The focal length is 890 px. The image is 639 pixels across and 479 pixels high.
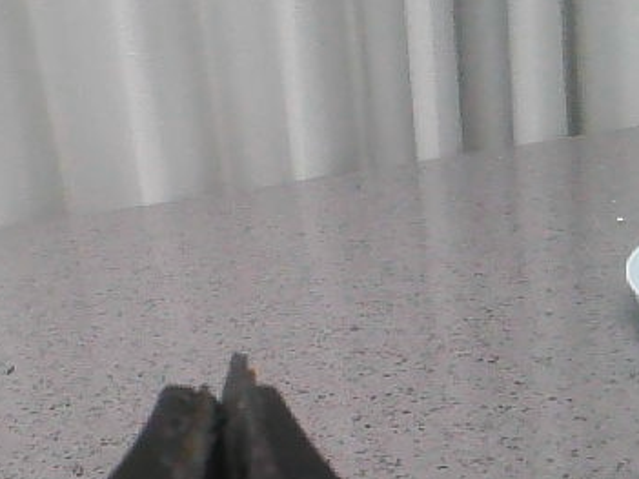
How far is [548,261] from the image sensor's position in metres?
0.501

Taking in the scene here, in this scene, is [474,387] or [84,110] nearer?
[474,387]

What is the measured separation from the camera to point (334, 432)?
34.5 cm

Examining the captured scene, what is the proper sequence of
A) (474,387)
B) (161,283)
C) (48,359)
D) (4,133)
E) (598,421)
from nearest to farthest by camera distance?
1. (598,421)
2. (474,387)
3. (48,359)
4. (161,283)
5. (4,133)

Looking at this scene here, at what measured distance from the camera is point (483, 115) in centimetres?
79.9

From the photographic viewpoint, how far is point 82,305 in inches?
20.25

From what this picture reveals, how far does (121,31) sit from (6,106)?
11.2 centimetres

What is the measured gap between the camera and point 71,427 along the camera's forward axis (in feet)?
1.218

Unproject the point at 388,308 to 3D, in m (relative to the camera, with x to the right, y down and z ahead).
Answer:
(0.035, 0.035, 0.460)

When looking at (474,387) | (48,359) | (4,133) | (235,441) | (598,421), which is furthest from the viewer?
(4,133)

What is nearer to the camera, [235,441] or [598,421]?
[235,441]

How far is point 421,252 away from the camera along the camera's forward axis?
539 mm

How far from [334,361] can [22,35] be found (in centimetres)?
44.2

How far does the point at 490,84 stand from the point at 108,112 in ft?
1.075

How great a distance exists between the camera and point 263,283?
0.516 m

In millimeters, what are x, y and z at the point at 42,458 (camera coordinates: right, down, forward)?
(-111, 88, 348)

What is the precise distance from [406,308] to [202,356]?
4.19 inches

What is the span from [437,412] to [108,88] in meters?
0.463

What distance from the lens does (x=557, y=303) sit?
444mm

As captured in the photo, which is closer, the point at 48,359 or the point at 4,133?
the point at 48,359

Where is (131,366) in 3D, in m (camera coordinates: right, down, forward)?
(-0.090, 0.061, 0.422)

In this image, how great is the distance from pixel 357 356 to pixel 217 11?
41.0 centimetres

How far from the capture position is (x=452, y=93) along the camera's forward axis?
77.4cm
